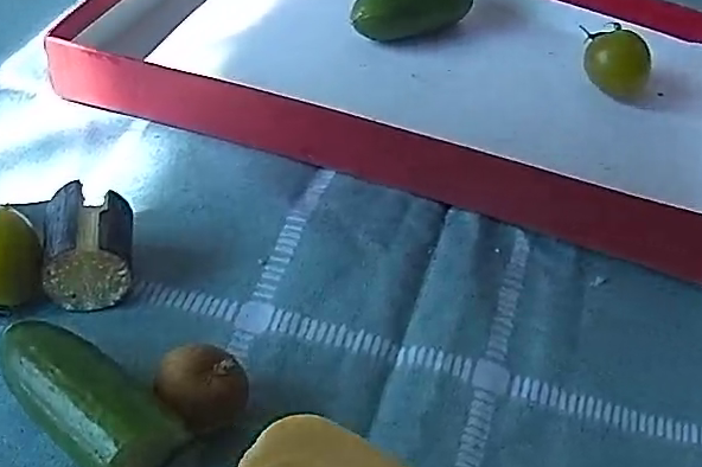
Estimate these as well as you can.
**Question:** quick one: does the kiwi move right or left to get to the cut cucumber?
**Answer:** Left.

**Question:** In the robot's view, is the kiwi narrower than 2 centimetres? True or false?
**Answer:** False.

